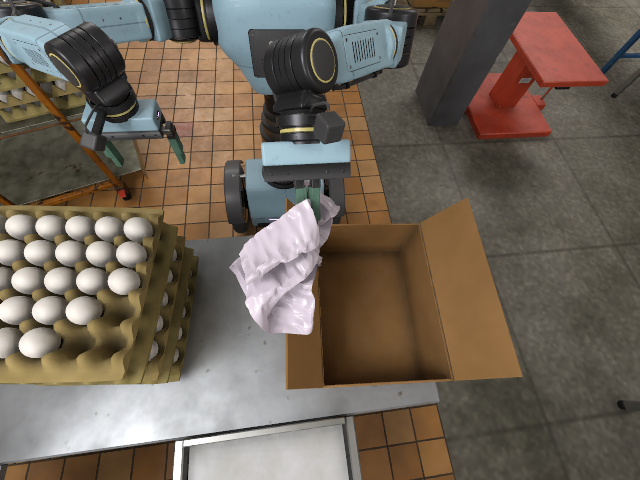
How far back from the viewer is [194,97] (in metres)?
2.052

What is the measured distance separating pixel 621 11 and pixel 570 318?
3.317 metres

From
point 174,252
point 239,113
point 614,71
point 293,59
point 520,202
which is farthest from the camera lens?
point 614,71

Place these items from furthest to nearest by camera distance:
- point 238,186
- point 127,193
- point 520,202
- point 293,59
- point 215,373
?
point 520,202, point 127,193, point 238,186, point 215,373, point 293,59

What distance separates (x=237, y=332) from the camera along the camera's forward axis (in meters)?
0.750

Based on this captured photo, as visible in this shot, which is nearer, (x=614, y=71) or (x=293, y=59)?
(x=293, y=59)

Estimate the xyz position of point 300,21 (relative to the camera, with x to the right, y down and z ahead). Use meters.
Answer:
(-0.046, -0.519, 0.733)

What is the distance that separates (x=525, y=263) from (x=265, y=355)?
1.571m

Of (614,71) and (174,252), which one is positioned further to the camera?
(614,71)

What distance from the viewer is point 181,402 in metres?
0.678

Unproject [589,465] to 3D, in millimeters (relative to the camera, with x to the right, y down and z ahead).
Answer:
(1120, 937, 1284)

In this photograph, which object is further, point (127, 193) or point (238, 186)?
point (127, 193)

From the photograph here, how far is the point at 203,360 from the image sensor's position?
0.718m

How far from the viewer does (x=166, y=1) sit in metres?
0.707

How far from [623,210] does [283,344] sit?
229.1 cm

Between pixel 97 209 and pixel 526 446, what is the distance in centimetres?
173.9

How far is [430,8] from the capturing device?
2.461 m

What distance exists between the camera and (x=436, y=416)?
132.4 centimetres

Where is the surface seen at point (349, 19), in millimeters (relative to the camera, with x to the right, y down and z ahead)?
(77, -573, 802)

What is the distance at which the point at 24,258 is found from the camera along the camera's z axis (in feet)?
1.698

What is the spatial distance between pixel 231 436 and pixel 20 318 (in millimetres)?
434

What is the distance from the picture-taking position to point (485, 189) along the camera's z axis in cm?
188.2

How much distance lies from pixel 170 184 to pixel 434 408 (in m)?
1.744
